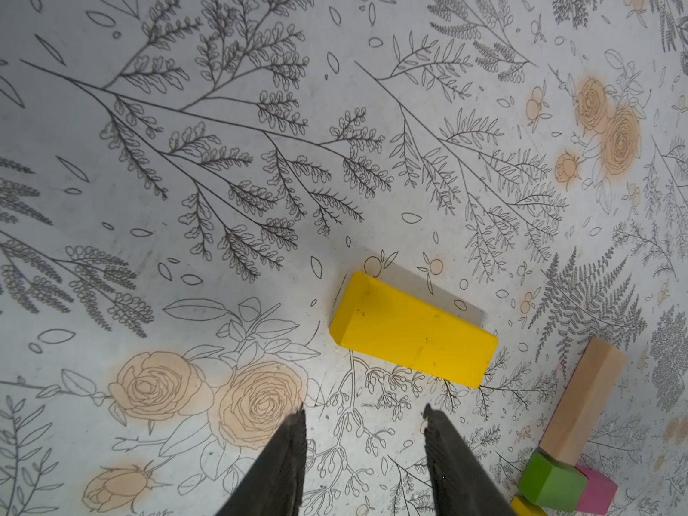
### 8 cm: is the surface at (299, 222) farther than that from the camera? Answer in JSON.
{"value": true}

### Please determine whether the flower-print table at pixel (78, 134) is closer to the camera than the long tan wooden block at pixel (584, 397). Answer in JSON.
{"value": true}

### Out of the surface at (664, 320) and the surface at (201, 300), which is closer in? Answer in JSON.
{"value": "surface at (201, 300)"}

